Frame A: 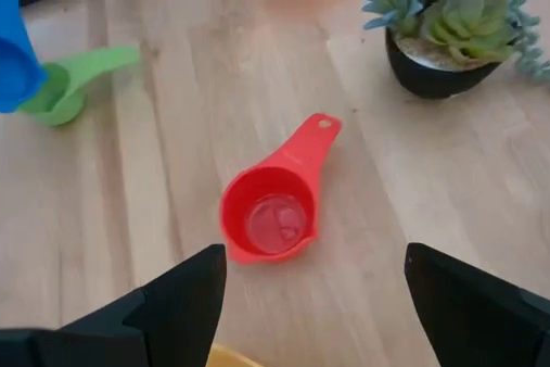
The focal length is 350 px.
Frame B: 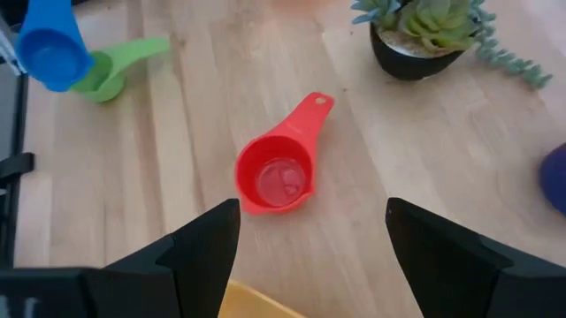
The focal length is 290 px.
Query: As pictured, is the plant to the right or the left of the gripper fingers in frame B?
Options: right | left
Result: right
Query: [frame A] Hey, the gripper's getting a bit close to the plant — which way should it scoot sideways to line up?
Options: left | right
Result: right
